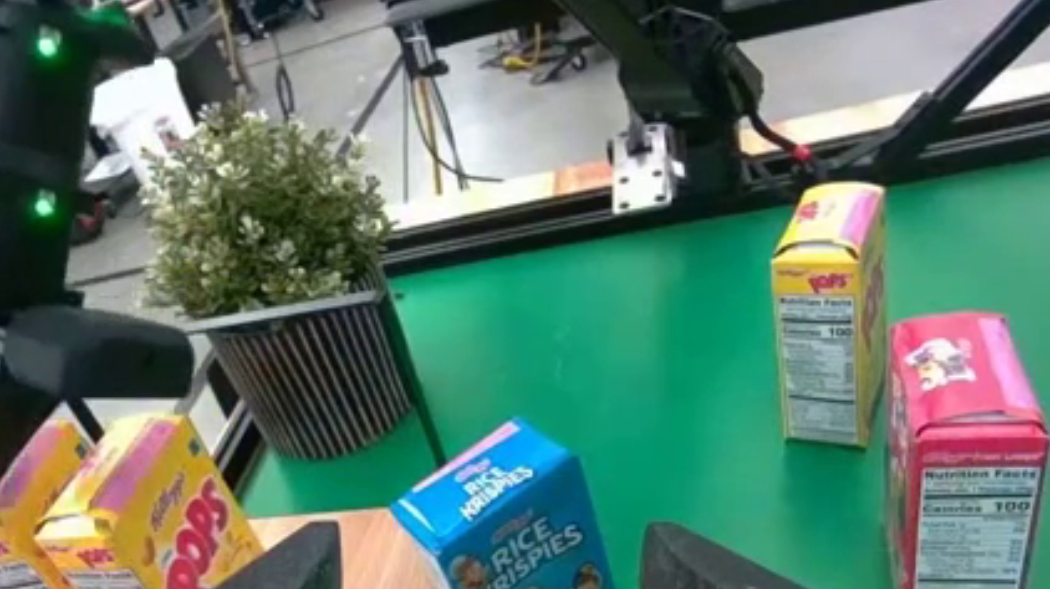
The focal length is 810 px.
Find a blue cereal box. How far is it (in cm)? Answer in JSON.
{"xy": [498, 518], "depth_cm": 32.2}
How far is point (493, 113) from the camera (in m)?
3.51
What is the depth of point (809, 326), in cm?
40.7
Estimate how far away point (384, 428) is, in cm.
57.9
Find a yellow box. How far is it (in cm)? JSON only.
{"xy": [145, 533], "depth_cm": 33.1}
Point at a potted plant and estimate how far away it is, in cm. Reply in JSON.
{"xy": [267, 207], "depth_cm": 48.8}
